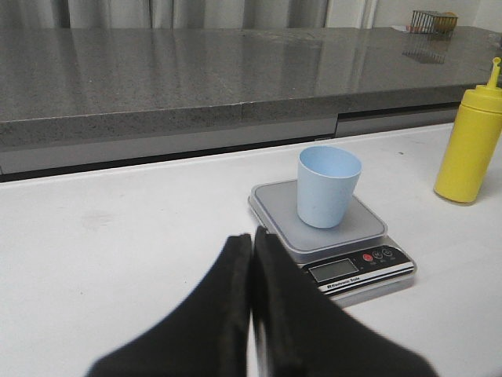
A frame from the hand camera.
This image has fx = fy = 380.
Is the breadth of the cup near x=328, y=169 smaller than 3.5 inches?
Yes.

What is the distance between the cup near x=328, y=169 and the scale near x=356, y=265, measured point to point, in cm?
12.3 centimetres.

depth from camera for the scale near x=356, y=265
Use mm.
448 millimetres.

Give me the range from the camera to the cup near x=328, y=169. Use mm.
494 millimetres.

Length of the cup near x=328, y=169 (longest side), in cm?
10.1 centimetres.

